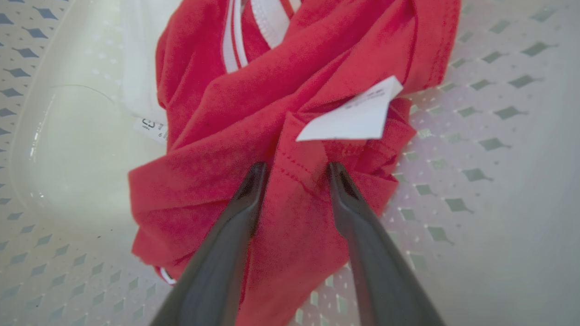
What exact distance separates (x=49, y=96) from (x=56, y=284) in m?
0.109

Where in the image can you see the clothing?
(254, 117)

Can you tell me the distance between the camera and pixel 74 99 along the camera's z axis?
0.457 ft

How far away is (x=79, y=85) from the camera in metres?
0.138

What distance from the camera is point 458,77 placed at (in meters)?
0.104

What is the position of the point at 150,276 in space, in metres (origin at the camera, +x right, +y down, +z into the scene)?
(-0.096, 0.079, 0.154)

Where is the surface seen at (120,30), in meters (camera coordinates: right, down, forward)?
(-0.114, -0.089, 0.142)

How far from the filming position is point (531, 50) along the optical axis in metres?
0.080

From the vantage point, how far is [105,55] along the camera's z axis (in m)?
0.142

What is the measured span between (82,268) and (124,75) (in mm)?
128

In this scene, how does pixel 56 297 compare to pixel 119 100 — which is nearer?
pixel 56 297

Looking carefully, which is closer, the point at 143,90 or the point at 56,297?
the point at 56,297

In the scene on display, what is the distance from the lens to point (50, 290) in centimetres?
11.3

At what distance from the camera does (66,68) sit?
5.05 inches

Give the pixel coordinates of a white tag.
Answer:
(350, 117)

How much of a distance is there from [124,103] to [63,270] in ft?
0.361

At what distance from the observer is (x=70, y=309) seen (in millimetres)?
112

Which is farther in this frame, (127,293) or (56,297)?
(127,293)
